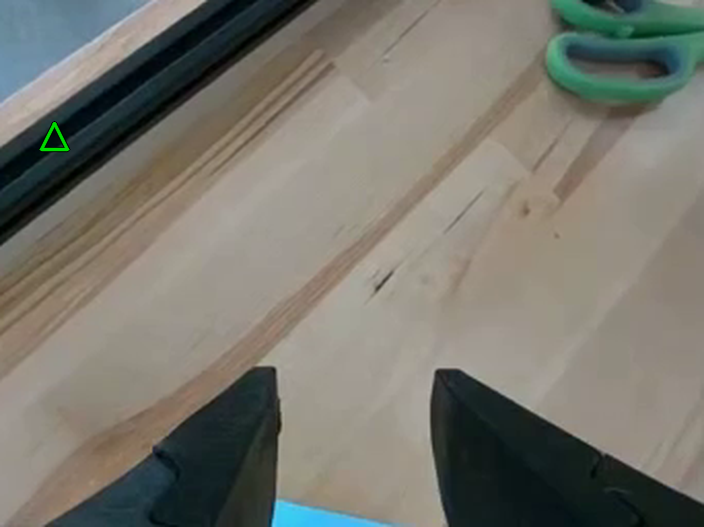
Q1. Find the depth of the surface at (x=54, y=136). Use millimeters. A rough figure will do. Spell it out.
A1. Two hundred forty-four millimetres.

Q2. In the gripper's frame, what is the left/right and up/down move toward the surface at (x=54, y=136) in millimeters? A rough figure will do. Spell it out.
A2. Left: one hundred three millimetres, then up: twenty-four millimetres.

